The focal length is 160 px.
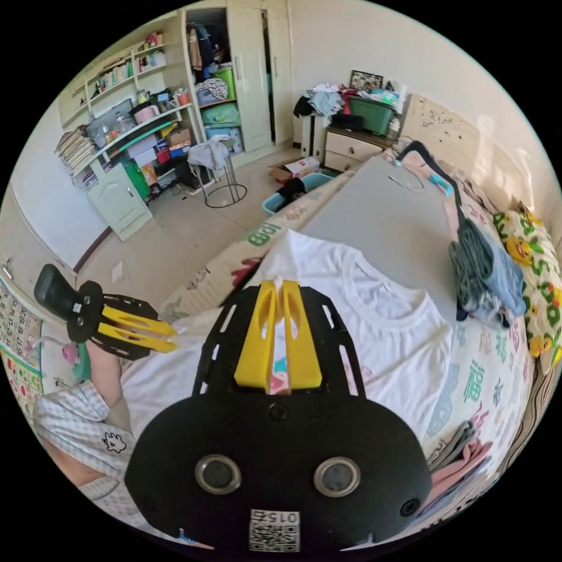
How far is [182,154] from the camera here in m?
1.214

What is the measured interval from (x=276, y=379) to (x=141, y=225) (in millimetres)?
2066

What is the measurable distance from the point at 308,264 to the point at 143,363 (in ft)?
1.427

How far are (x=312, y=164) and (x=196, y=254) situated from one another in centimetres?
139.7

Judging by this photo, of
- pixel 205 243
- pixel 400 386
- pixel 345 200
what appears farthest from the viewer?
pixel 205 243

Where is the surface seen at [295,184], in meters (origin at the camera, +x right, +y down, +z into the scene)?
(0.080, -0.616, 0.897)

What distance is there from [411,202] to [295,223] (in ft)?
1.745

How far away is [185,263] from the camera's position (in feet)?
3.533

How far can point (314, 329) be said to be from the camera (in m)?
0.079

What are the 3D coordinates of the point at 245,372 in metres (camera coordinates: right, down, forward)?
(-0.015, 0.035, 0.061)

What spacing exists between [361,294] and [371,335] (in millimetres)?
88

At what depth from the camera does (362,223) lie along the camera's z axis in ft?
1.412

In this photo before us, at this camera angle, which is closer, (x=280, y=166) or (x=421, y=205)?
(x=421, y=205)

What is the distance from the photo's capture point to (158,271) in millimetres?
1056

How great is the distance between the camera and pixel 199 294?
349 millimetres

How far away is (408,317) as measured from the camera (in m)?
0.284

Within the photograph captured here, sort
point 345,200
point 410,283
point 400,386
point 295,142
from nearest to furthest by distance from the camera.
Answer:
point 400,386
point 410,283
point 345,200
point 295,142

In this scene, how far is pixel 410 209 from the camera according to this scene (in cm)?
48.4

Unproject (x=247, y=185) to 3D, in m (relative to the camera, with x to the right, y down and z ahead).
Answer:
(-0.367, -1.048, 1.529)

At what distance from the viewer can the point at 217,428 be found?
3.8cm

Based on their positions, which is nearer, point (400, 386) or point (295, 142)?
point (400, 386)

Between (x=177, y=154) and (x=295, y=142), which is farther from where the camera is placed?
(x=295, y=142)

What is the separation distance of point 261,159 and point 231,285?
7.707ft
